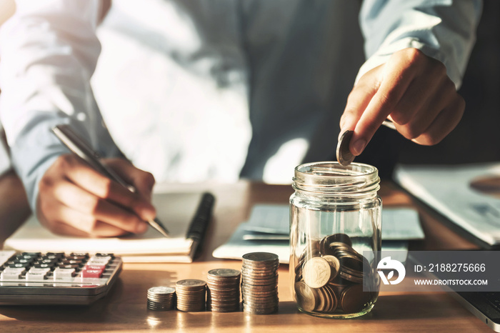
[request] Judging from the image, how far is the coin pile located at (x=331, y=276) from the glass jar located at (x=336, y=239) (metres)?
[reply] Looks like 0.027 metres.
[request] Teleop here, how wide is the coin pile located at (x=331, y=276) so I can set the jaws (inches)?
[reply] That'd be about 2.0 inches.
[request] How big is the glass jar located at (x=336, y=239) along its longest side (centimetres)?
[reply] That's around 10.4 centimetres.
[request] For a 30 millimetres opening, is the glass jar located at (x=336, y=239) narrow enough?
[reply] no
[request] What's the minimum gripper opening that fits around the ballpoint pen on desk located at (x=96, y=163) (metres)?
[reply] Around 0.011 metres, I'd say.
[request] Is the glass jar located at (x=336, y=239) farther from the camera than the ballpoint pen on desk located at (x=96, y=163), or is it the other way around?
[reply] It's the ballpoint pen on desk.
